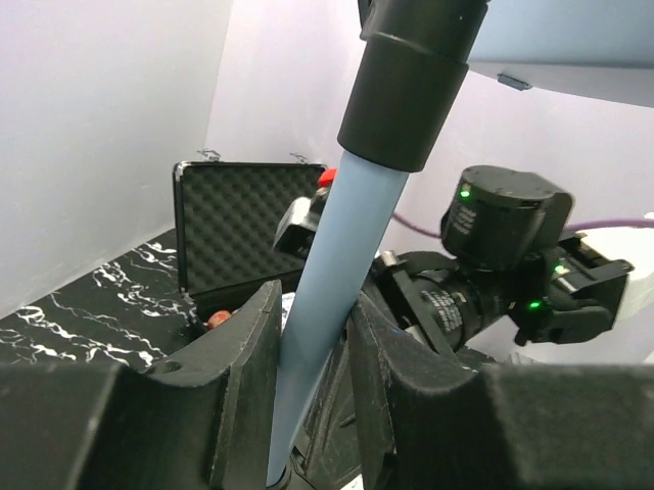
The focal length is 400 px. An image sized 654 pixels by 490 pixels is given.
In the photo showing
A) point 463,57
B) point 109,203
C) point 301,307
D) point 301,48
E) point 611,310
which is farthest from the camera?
point 301,48

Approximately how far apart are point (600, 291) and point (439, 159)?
1.447 ft

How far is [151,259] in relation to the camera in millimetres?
723

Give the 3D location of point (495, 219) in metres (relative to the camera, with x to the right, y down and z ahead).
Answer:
(0.107, -0.017, 0.242)

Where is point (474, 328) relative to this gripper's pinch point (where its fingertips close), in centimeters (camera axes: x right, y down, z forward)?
(10.5, 3.5, 11.6)

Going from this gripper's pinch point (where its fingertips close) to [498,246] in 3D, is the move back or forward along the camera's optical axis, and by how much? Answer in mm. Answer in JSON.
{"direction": "forward", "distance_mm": 100}

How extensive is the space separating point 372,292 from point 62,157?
497 mm

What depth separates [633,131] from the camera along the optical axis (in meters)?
0.569

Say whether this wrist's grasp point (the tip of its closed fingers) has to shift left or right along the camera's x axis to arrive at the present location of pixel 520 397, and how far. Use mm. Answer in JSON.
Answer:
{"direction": "right", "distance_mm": 18}

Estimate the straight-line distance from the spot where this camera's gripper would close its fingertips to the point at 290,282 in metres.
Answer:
0.592

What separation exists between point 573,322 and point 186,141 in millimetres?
708

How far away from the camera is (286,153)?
2.556ft

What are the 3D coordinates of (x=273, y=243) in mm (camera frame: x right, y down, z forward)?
(-81, -9, 706)

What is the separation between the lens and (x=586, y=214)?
25.02 inches

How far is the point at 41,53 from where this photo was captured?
0.447 meters

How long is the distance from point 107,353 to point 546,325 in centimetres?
50.7

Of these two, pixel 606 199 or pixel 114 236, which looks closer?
pixel 606 199

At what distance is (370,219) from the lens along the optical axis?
11.5 centimetres

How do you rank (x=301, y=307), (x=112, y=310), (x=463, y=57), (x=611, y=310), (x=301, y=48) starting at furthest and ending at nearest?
(x=301, y=48)
(x=112, y=310)
(x=611, y=310)
(x=301, y=307)
(x=463, y=57)

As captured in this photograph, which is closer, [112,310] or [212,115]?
[112,310]

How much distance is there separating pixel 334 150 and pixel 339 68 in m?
0.140

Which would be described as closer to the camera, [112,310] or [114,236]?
[112,310]

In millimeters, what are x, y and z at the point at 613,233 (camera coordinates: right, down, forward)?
(236, -12, 317)

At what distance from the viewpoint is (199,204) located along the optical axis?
0.590 m

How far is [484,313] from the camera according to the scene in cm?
27.0

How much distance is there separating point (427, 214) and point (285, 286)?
0.946 feet

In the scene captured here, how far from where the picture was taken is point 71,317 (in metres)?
0.552
